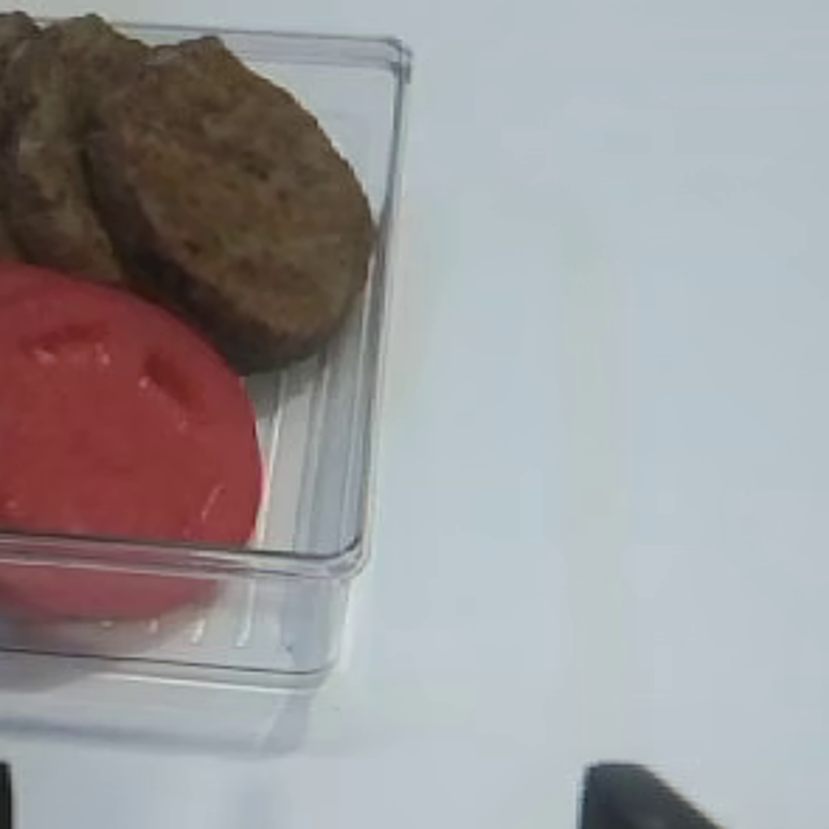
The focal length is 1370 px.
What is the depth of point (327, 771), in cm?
31.1
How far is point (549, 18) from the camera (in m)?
0.500
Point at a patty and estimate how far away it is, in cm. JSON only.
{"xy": [234, 214], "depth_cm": 35.7}
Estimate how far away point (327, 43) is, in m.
0.437
